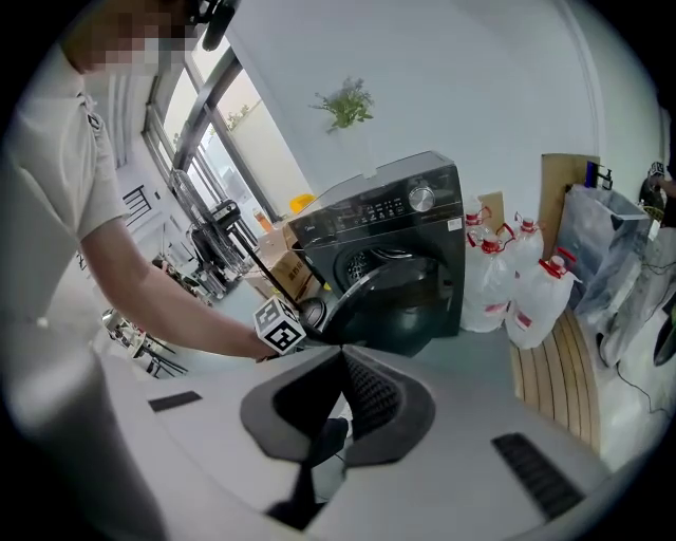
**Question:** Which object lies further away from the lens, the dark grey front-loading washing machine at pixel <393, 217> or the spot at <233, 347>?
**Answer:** the dark grey front-loading washing machine at pixel <393, 217>

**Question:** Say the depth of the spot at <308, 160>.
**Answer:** Close to 106.4 centimeters.

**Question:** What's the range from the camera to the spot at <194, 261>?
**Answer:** It's about 303.2 centimeters away.

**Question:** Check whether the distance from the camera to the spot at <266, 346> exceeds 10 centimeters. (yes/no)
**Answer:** Yes.

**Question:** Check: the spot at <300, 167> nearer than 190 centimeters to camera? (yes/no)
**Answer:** Yes.

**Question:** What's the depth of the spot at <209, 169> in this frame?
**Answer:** Maybe 181.3 centimeters.

